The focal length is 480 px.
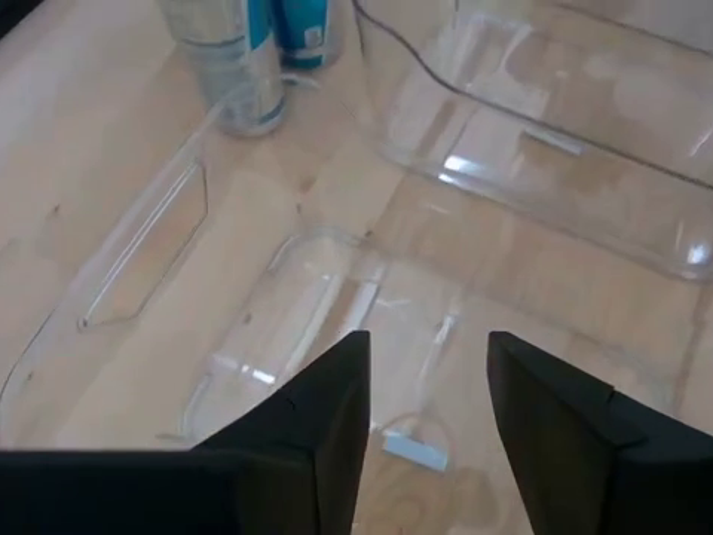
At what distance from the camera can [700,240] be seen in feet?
0.92

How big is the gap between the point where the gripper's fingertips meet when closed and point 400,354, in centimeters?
15.7

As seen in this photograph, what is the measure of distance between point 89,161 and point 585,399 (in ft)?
1.08

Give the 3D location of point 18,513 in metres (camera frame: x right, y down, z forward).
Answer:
(-0.025, 0.018, 0.037)

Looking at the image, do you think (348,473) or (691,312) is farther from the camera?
(691,312)

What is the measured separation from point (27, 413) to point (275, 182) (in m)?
0.18

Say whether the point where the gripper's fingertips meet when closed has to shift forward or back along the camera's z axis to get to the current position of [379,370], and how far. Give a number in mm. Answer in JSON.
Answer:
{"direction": "forward", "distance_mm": 152}

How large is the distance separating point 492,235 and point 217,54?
18.1 centimetres

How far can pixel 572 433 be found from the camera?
0.07m

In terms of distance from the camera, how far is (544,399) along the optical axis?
79 mm

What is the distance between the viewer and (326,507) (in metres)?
0.06

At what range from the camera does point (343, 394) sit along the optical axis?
73mm

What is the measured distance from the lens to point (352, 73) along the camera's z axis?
33.8cm

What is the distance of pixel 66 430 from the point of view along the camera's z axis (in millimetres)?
255

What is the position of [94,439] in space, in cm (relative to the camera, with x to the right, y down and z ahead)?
(-13.3, 8.8, 25.3)

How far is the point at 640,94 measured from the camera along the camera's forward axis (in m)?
0.32

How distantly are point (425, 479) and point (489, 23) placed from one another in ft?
1.04

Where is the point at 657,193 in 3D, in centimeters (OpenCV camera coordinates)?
(19.3, -4.7, 29.4)

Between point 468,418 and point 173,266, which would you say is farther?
point 173,266

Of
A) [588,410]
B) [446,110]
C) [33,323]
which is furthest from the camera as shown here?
[446,110]

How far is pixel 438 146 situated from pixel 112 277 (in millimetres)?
214

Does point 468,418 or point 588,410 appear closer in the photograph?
point 588,410

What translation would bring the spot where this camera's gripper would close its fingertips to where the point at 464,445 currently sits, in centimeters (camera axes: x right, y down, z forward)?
(3.8, 7.2, 13.6)

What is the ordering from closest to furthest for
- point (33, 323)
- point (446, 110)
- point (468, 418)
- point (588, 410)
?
1. point (588, 410)
2. point (468, 418)
3. point (33, 323)
4. point (446, 110)

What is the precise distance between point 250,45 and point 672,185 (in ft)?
0.89

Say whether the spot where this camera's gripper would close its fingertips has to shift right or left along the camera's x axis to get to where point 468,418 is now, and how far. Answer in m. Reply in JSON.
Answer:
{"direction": "right", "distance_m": 0.041}

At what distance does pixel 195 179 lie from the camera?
30.9 cm
